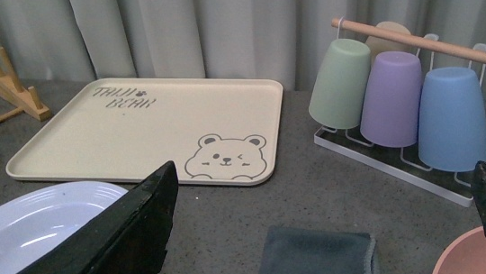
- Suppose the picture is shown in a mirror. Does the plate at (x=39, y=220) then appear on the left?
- No
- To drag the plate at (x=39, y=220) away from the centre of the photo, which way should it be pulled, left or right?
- Left
